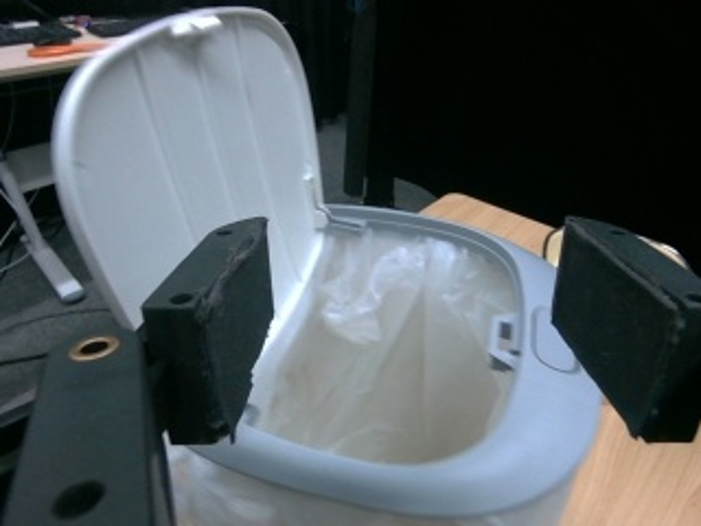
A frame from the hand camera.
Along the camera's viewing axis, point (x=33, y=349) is 1.471 m out.
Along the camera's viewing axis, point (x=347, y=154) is 1.861 m out.
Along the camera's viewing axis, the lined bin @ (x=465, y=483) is 0.159 m out.
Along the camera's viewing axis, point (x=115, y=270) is 0.160 m out.
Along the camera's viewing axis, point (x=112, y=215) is 0.159 m out.
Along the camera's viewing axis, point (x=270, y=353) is 0.248 m out.
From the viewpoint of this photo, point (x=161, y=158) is 0.181 m away.
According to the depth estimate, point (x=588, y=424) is 0.177 m from the camera.
